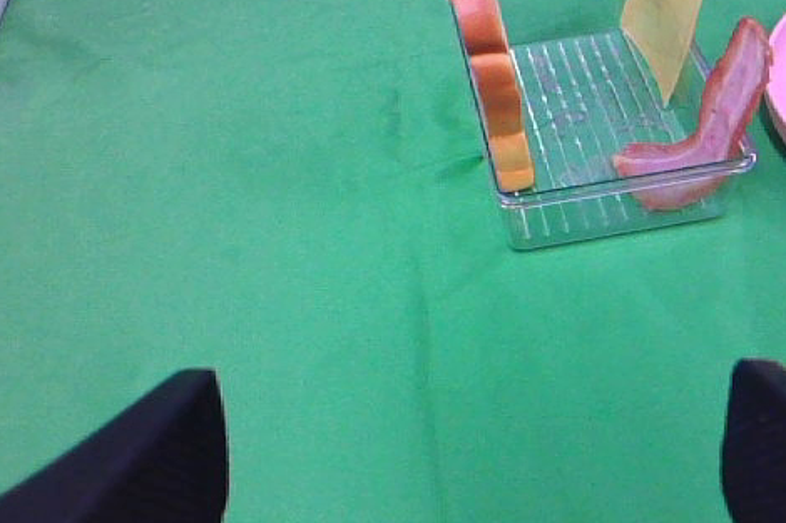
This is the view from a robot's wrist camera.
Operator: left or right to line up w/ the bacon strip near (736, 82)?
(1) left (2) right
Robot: 2
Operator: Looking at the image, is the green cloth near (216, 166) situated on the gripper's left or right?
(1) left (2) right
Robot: 1
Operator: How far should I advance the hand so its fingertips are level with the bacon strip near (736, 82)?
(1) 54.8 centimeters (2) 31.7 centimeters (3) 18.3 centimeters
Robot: 2
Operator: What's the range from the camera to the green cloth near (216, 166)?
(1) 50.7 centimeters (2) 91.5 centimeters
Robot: 1
